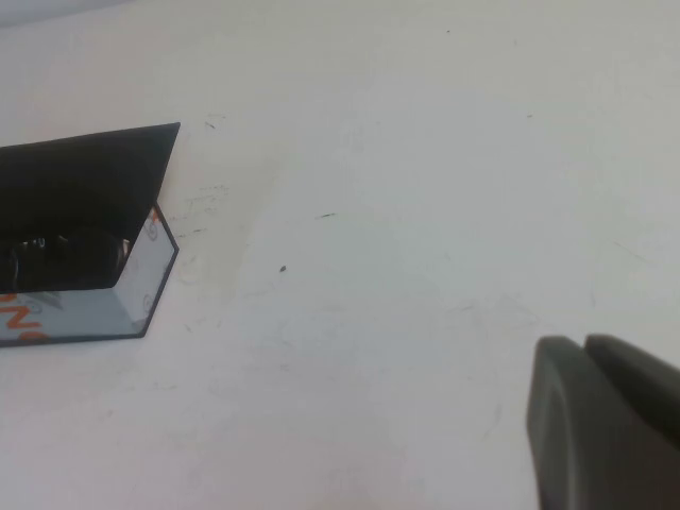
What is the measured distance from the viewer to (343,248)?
1.176 feet

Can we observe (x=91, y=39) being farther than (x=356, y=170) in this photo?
Yes

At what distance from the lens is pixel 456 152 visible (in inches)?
15.89

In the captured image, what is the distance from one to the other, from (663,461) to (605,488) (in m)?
0.011

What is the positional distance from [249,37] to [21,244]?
1.115 feet

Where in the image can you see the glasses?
(60, 256)

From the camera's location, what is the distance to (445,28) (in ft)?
1.772

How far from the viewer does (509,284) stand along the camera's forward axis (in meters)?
0.311

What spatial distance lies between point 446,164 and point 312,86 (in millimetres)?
164

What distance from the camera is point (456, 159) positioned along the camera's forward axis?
0.398 meters

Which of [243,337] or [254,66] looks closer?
[243,337]

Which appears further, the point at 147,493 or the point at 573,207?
the point at 573,207

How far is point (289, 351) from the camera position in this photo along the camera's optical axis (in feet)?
1.020

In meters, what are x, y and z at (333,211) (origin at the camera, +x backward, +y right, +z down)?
(-0.385, -0.003, -0.034)

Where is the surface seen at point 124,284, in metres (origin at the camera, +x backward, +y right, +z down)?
(-0.331, -0.109, 0.008)

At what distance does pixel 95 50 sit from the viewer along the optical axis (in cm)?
65.5

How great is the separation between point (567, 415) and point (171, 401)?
24.3 cm

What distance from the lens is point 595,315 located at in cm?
28.5
